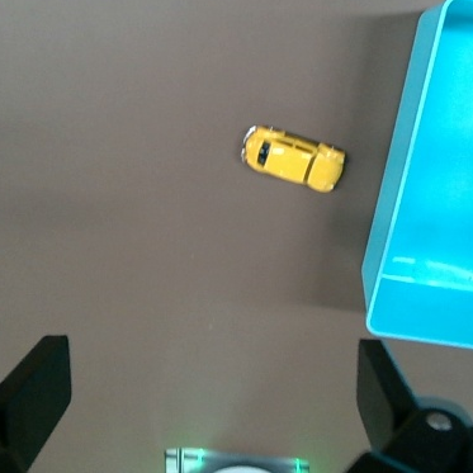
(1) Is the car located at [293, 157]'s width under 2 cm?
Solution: no
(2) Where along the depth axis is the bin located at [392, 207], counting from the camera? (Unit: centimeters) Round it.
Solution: The bin located at [392, 207] sits about 41 cm away.
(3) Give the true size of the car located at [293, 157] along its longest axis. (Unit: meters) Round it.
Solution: 0.11 m or so.
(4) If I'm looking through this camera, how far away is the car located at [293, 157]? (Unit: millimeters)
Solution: 492 mm or so.
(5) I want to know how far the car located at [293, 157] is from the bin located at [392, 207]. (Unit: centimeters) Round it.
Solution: I'd say 12 cm.
